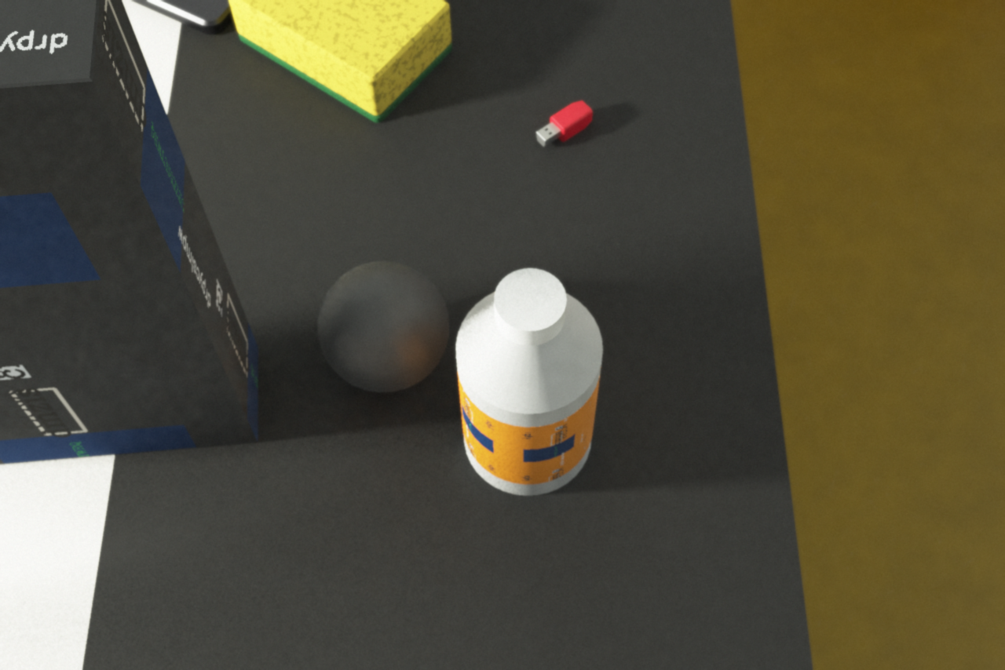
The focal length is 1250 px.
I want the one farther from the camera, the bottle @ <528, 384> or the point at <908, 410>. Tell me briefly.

The point at <908, 410>, I'd say.

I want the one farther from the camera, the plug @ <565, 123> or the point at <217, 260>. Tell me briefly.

The plug @ <565, 123>, I'd say.

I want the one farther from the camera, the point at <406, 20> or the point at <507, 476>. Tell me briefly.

The point at <406, 20>, I'd say.

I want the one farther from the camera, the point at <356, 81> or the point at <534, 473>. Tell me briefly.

The point at <356, 81>, I'd say.

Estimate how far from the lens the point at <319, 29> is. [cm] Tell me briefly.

72.1 centimetres from the camera.

